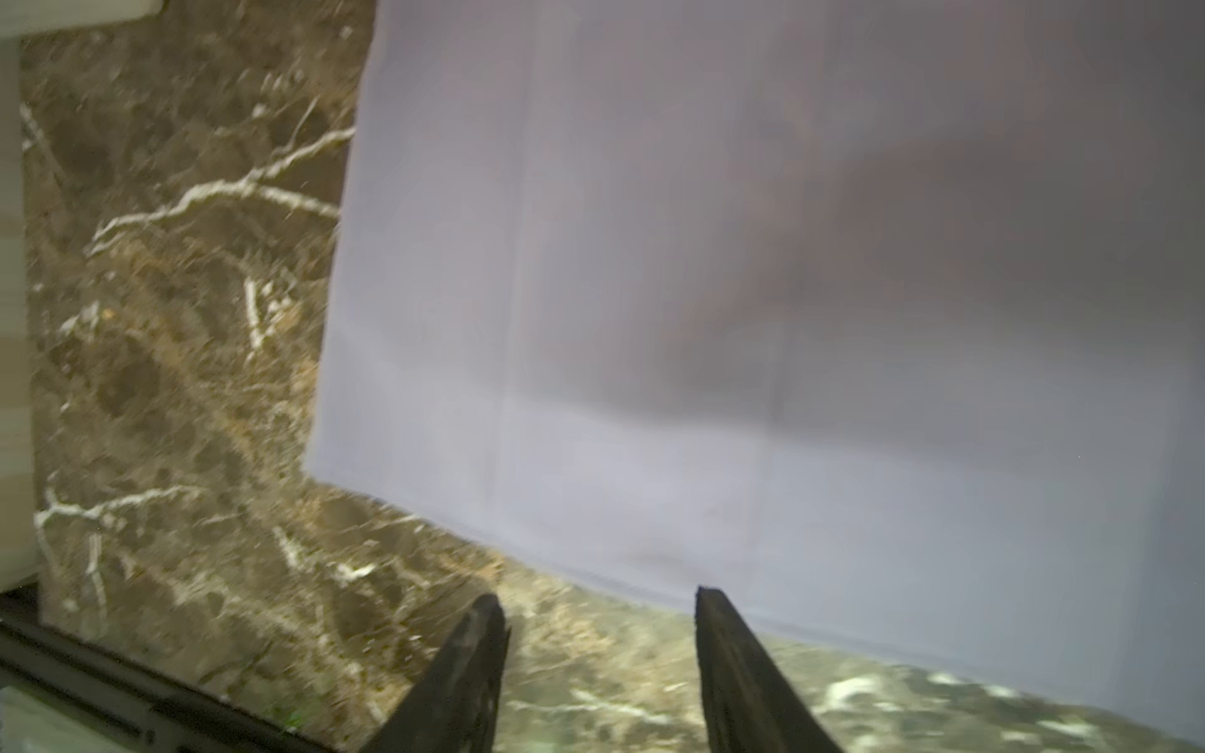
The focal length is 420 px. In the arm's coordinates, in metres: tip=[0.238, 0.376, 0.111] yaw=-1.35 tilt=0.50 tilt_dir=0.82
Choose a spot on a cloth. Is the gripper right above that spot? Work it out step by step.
Cloth: at (767, 322)
Where the gripper would land: (666, 485)
Error right in the image ≈ 0.040 m
Error up in the image ≈ 0.068 m
Image right, in the arm's axes = (cos(yaw), sin(yaw)) = (cos(-1.35), sin(-1.35)) = (0.219, -0.976)
Image up, in the arm's axes = (-sin(yaw), cos(yaw)) = (0.976, 0.219)
Move = error right × image right + error up × image up = 0.040 × (0.219, -0.976) + 0.068 × (0.976, 0.219) = (0.075, -0.024) m
New position = tip + move = (0.238, 0.376) + (0.075, -0.024) = (0.313, 0.352) m
Length of the move = √(0.075² + (-0.024)²) = 0.079 m
Lined up (within 0.02 m)? 0.079 ≥ 0.02, so no
